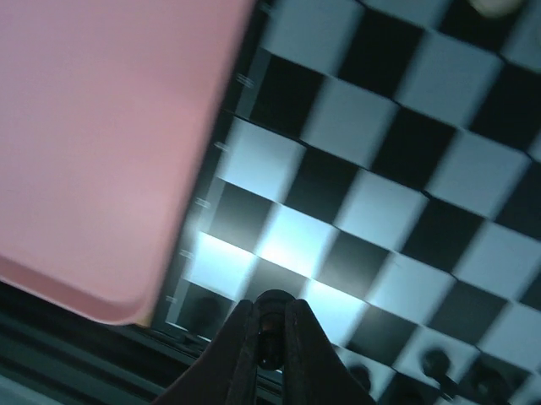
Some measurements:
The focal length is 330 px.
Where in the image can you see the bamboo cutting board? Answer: I can't see the bamboo cutting board here.
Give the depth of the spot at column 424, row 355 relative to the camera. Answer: 17.7 cm
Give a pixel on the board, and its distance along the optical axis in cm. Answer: column 379, row 169, 15.6 cm
